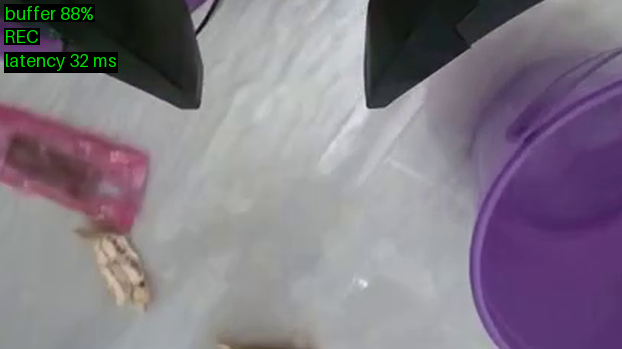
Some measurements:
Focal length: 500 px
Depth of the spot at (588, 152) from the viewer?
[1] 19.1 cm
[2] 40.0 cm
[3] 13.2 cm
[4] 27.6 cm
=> [4]
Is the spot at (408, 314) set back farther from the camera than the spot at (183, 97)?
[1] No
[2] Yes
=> [2]
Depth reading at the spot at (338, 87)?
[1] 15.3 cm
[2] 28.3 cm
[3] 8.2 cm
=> [2]
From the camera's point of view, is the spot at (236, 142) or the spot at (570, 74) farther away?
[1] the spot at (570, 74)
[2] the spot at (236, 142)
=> [2]
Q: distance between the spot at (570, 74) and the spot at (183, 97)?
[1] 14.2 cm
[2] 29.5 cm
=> [1]
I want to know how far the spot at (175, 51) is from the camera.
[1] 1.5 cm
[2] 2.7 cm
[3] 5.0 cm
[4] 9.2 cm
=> [4]
